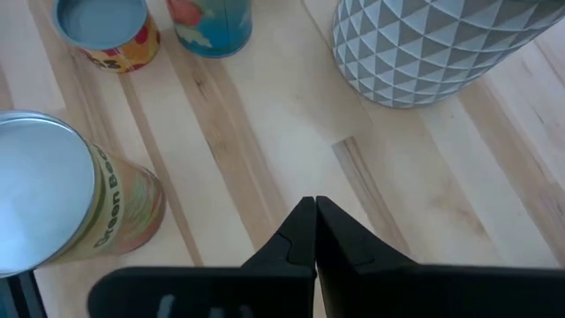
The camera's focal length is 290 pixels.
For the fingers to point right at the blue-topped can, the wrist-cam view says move up.
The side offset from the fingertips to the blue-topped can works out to 0.06 m left.
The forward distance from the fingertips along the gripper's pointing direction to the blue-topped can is 0.13 m.
